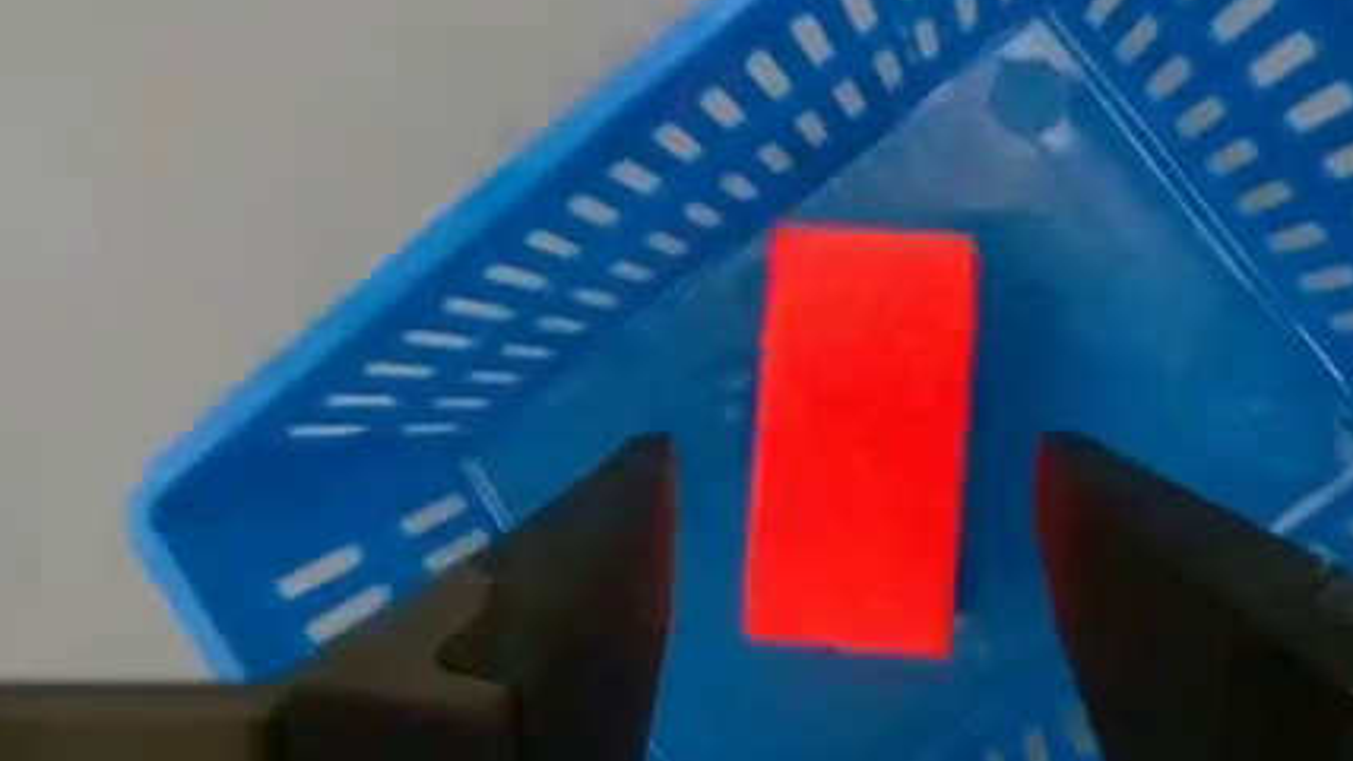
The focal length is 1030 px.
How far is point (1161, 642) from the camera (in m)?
0.078
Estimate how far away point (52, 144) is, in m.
0.212
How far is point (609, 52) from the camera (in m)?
0.190
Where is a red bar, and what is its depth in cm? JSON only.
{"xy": [860, 442], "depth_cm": 13.6}
